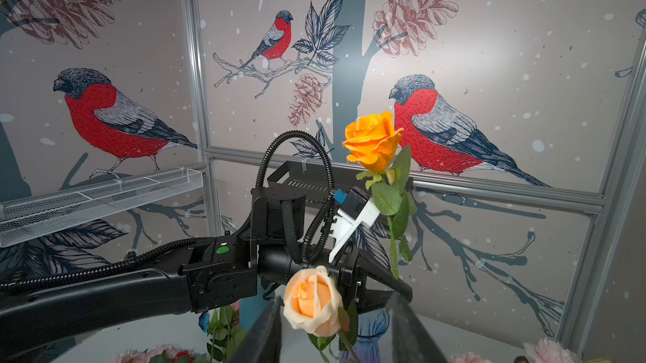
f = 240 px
<question>Which way, right or left, should a helper shove the blue-purple vase, as seen by the camera, so the gap between it and the gripper shrinks?
A: right
B: left</question>
<answer>B</answer>
<question>In a depth map coloured red for near and blue for far, would the peach rose located at (313, 302) be bluer than the blue-purple vase?
A: no
B: yes</question>
<answer>A</answer>
